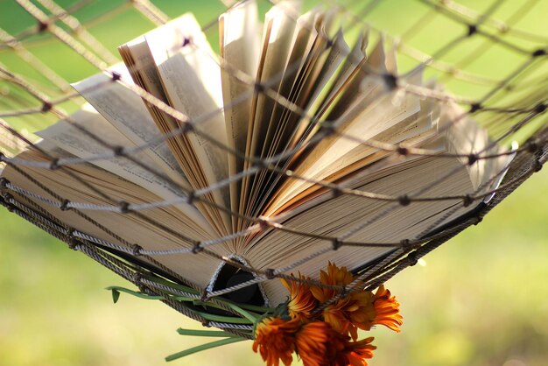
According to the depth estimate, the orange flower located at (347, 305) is 660 millimeters from the camera.
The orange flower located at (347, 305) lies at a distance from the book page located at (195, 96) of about 151 millimeters.
